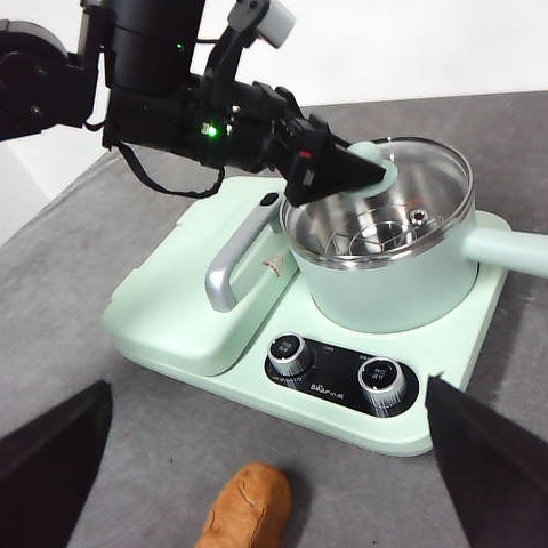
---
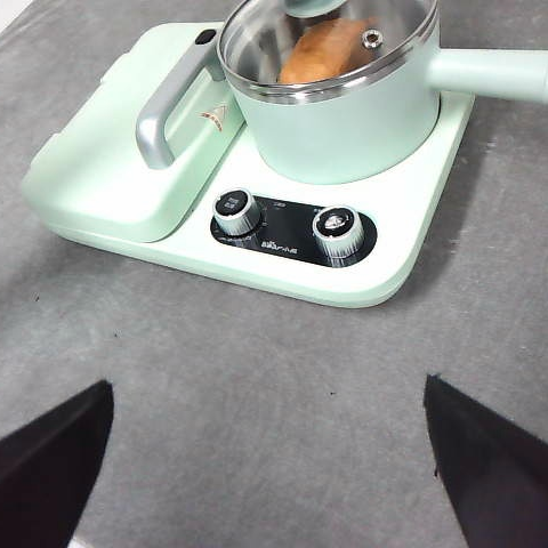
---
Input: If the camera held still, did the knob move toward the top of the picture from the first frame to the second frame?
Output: yes
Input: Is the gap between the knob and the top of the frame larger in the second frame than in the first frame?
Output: no
